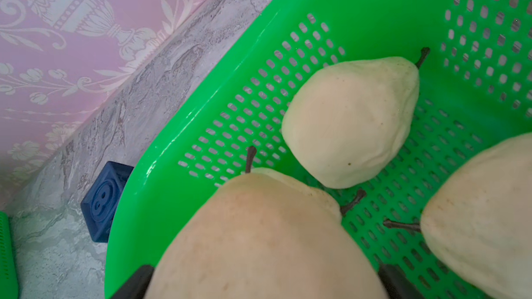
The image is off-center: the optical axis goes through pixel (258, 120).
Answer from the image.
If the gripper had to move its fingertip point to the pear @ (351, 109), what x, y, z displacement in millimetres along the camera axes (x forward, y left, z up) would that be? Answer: [59, -46, 54]
